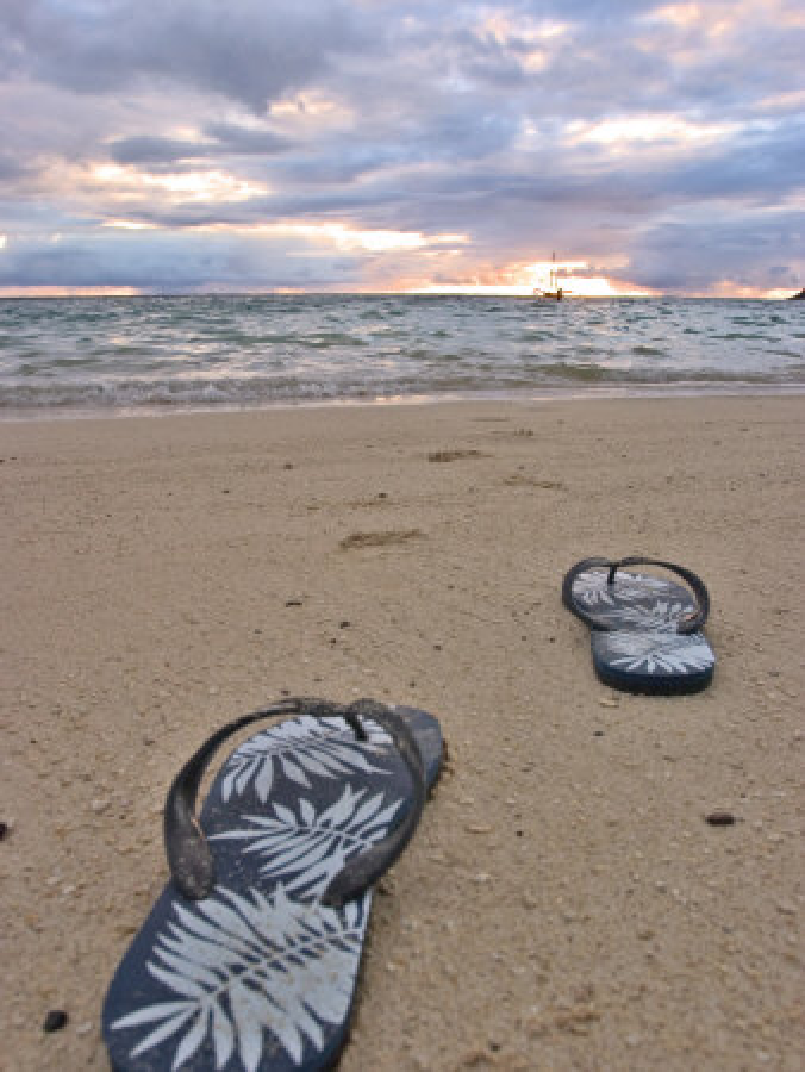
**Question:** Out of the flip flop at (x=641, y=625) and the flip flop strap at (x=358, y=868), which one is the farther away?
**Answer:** The flip flop.

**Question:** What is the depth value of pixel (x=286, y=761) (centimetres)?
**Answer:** Approx. 50.4 cm.

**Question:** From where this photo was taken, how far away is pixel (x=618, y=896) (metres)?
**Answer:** Approx. 0.434 m.

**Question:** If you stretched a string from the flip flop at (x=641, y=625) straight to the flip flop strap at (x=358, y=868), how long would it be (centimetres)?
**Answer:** Approx. 30.2 cm.

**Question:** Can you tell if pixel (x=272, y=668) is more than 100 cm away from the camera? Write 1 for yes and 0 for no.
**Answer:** 0

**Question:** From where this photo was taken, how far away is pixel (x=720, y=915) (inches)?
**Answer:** Approx. 16.7 in.

